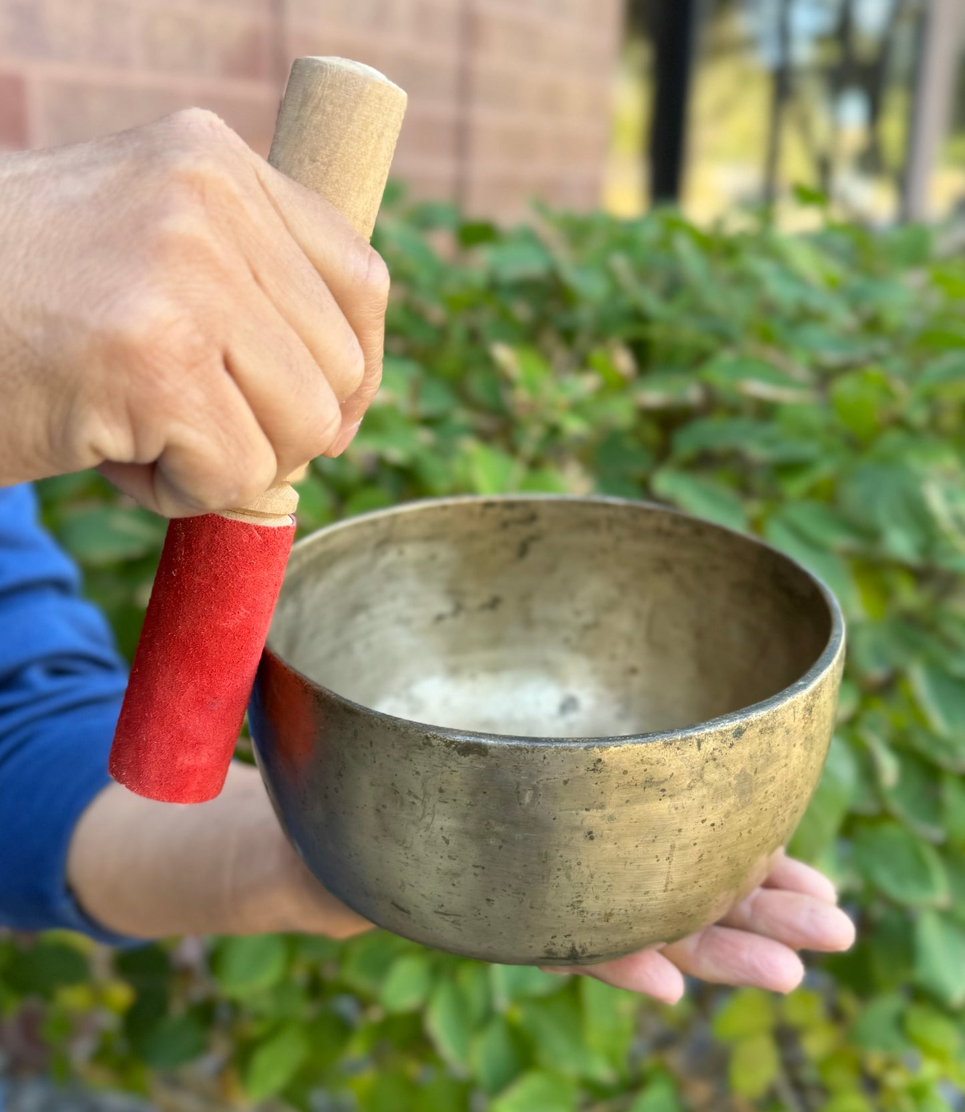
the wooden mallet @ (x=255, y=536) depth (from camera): 429mm
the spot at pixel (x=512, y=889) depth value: 416mm
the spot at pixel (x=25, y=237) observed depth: 376mm
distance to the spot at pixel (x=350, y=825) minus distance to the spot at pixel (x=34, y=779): -202mm
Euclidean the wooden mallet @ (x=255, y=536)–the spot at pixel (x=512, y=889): 112mm
